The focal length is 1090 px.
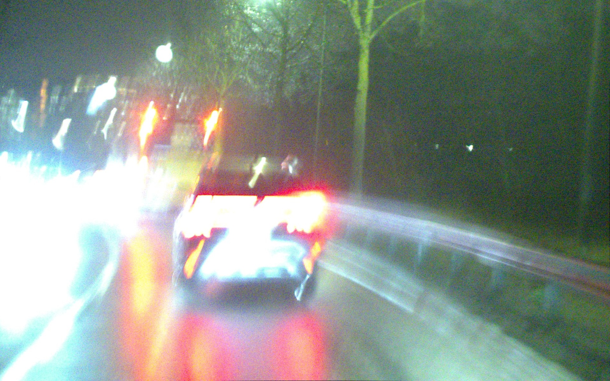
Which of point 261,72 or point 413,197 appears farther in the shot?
point 413,197

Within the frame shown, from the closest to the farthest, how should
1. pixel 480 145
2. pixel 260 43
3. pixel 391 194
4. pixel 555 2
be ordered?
pixel 260 43
pixel 555 2
pixel 480 145
pixel 391 194

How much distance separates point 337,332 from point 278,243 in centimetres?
242

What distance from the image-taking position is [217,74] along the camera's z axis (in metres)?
47.9

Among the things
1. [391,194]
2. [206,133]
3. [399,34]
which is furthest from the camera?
[391,194]

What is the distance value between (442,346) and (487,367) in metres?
0.98

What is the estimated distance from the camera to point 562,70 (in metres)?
45.0

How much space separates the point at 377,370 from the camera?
824cm

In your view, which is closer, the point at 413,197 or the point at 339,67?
the point at 339,67

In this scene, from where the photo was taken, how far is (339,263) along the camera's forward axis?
41.1ft

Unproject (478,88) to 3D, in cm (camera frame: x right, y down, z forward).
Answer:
(619, -346, 3840)

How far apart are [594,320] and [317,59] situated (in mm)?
28602

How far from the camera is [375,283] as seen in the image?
47.6 feet

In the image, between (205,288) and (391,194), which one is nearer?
(205,288)

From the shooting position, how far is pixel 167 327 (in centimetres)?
1033

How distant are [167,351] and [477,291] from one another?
4.48m

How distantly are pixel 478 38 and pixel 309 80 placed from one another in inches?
241

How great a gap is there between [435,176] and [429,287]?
1172 inches

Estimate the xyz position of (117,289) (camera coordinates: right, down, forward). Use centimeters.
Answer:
(-234, 129, 1373)

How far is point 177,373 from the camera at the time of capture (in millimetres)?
8149

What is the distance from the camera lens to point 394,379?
7.92 meters

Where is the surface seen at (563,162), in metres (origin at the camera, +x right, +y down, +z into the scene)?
(10.09, -0.93, 42.16)

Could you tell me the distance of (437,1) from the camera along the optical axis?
24723 millimetres
